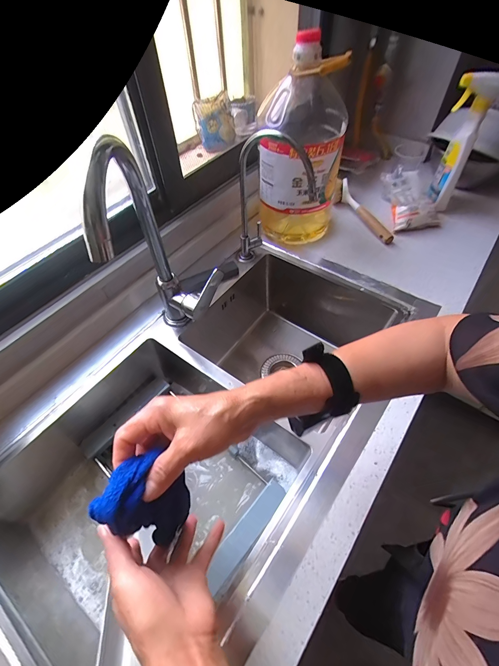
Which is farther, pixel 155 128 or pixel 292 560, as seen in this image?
pixel 292 560

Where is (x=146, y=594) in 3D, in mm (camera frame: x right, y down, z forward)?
(-79, 201, 244)

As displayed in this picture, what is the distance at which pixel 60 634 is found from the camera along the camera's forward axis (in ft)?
1.315

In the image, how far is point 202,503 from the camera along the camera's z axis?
0.565 m

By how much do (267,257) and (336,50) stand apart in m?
0.559

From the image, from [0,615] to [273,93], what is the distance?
88.3 cm

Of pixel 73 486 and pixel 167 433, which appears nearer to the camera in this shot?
pixel 167 433

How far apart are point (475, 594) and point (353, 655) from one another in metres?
1.057

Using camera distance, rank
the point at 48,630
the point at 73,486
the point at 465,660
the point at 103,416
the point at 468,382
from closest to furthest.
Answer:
the point at 465,660, the point at 468,382, the point at 48,630, the point at 73,486, the point at 103,416

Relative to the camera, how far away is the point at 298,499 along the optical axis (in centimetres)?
43.5

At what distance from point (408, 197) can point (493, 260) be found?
305mm

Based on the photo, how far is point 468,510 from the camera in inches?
9.99

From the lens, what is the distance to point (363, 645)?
92.4 cm

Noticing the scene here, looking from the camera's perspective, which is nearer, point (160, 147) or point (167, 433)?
point (167, 433)

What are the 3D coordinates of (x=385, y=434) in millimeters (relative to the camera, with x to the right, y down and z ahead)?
(207, 154, 482)

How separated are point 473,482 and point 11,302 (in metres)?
1.498

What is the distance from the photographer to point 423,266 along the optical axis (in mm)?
744

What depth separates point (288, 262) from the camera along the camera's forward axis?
0.739 meters

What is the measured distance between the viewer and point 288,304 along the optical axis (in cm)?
84.3

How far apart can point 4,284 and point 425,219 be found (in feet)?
2.916

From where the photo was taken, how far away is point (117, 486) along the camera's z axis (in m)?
0.262

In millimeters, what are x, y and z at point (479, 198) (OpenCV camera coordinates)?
(638, -372, 878)

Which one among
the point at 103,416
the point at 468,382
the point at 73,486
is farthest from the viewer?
the point at 103,416
